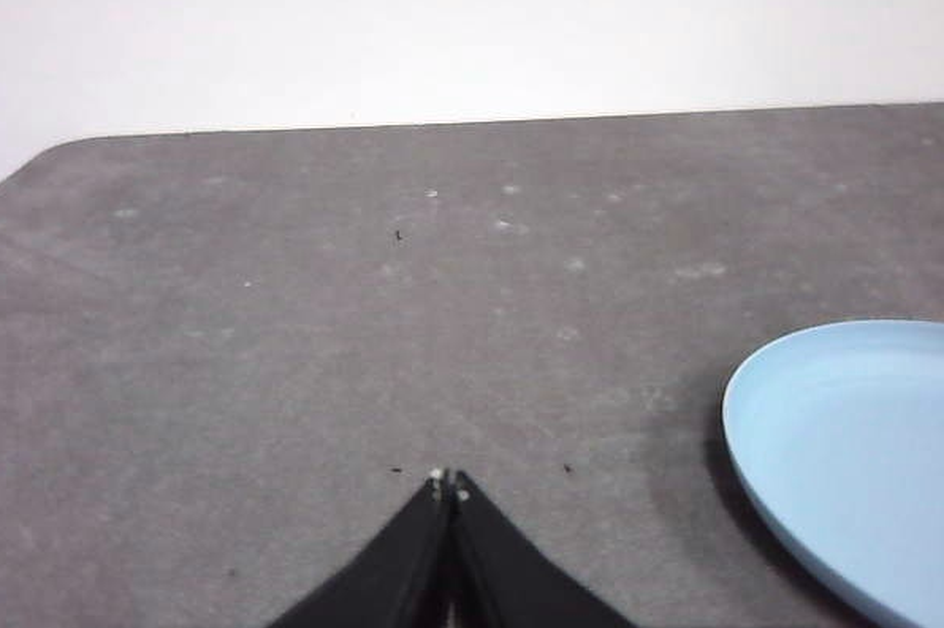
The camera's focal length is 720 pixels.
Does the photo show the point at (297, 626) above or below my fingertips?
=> The point at (297, 626) appears below the fingertips in the photo.
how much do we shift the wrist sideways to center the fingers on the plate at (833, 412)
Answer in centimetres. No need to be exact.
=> Should be 17 cm to the right.
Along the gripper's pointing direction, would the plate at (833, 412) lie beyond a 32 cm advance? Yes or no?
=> no
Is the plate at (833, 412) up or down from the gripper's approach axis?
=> The gripper should go down.
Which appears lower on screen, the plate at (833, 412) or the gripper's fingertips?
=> The gripper's fingertips are lower in the frame.
